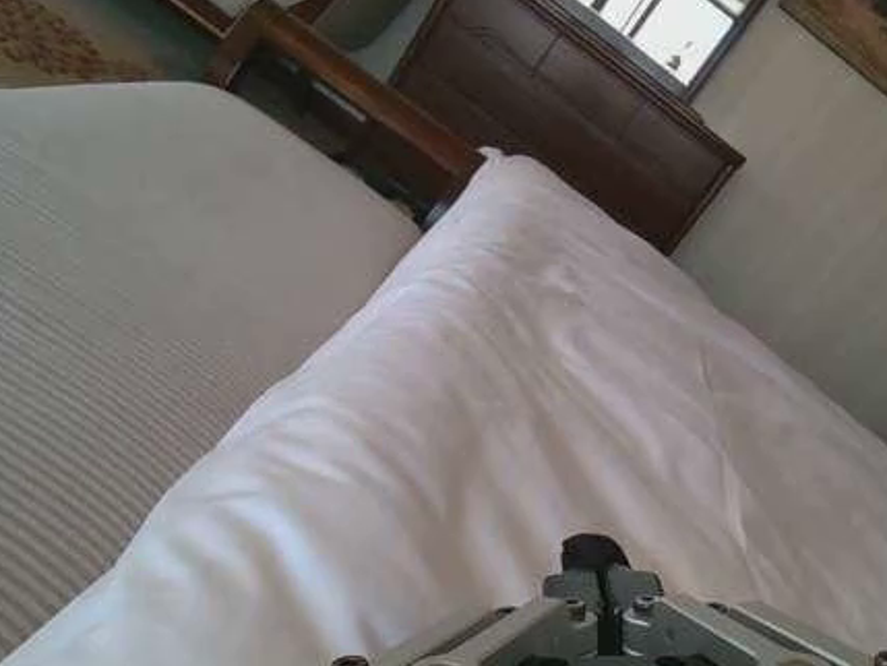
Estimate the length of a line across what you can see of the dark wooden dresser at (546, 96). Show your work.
Real span ≈ 111.8 cm
Edge pixels: (431, 14), (702, 207)
Span in pixels = √((702 − 431)² + (207 − 14)²) = 333 px
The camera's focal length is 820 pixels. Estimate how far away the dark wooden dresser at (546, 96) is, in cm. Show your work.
Distance = focal length × real span ÷ span in pixels = 820 × 111.8 ÷ 333 = 275.3 cm
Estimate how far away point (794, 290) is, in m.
3.427
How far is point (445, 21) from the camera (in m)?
2.691
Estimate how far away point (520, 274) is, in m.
0.854
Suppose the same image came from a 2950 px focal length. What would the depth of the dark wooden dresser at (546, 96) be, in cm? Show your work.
Distance = focal length × real span ÷ span in pixels = 2950 × 111.8 ÷ 333 = 990.4 cm
